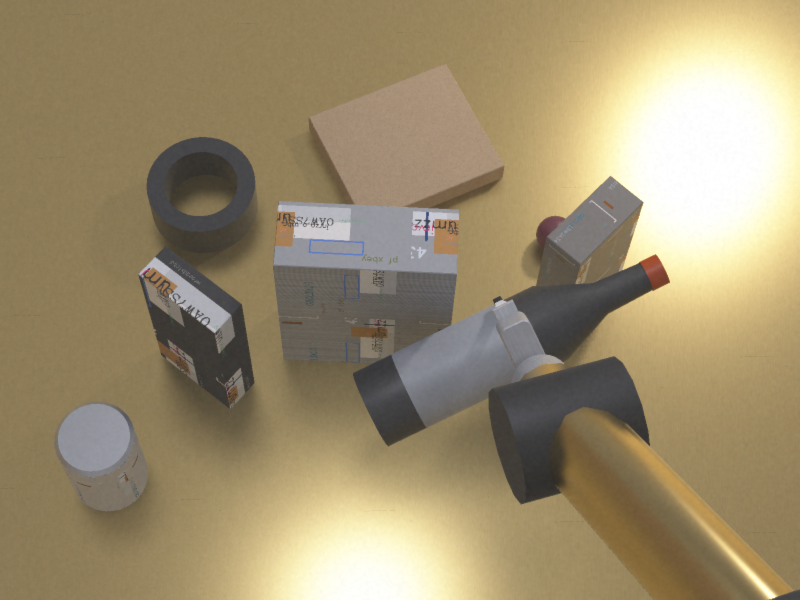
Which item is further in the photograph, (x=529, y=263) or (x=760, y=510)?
(x=529, y=263)

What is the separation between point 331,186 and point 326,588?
0.44m

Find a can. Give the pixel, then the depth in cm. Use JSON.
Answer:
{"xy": [101, 456], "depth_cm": 148.6}

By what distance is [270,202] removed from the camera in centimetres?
172.7

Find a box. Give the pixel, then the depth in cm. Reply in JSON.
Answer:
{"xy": [362, 278], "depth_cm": 147.2}

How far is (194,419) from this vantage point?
63.79 inches

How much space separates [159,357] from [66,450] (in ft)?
0.62

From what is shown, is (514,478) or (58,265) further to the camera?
(58,265)

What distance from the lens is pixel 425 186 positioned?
1708mm

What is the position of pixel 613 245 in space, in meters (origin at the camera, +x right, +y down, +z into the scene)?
(0.205, -0.052, 1.562)

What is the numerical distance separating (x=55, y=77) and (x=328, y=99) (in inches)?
11.88

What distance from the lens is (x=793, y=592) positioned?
37.98 inches

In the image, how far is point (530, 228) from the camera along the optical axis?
172.0 centimetres

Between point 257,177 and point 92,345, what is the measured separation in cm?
25.4

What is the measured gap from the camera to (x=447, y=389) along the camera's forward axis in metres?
1.48

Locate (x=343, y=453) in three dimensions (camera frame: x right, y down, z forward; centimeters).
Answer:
(-5.6, 15.2, 160.8)

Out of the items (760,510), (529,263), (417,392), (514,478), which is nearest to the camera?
(514,478)

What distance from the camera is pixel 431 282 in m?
1.47

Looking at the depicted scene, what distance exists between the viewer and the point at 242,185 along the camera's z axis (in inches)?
66.15
